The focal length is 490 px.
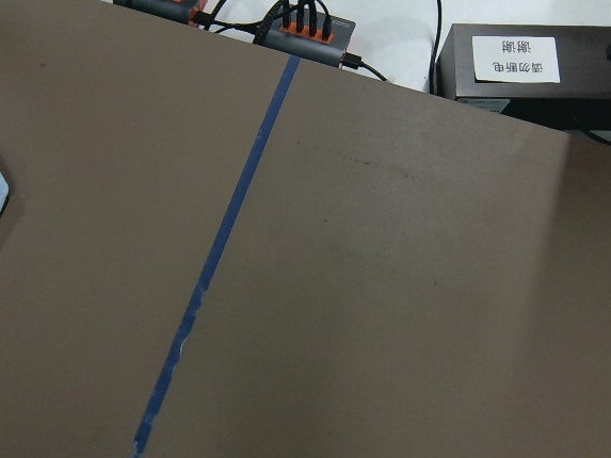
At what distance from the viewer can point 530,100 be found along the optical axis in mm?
468

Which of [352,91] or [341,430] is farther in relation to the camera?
[352,91]

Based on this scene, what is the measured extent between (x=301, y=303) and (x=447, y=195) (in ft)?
0.49

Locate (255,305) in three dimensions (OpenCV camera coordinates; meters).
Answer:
(-0.040, 0.060, 0.391)

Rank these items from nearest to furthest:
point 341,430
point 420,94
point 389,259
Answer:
point 341,430 → point 389,259 → point 420,94

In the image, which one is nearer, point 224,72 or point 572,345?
point 572,345

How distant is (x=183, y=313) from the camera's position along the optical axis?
1.281ft

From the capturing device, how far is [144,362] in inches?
15.04

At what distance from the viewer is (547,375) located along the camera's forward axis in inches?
14.79

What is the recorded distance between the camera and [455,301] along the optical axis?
1.277ft

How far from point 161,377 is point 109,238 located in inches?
4.78

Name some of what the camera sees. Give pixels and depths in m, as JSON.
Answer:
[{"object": "labelled black box", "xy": [513, 62], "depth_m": 0.472}]

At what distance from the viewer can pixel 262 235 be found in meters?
0.40

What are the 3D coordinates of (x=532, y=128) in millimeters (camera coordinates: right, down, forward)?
(194, -86, 421)

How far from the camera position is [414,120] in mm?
425

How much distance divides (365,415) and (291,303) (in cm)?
10.0

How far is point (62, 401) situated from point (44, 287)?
0.09 m

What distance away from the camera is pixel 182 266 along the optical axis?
39.9 centimetres
